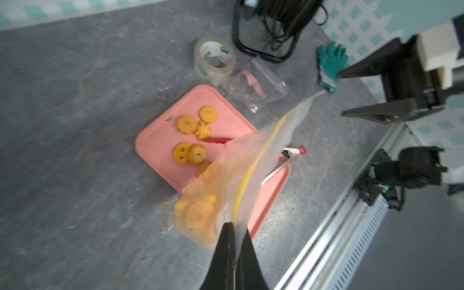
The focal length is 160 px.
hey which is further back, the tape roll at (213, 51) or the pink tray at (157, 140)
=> The tape roll
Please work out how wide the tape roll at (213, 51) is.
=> About 10.0 cm
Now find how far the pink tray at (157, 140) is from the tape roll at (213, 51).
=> About 26.3 cm
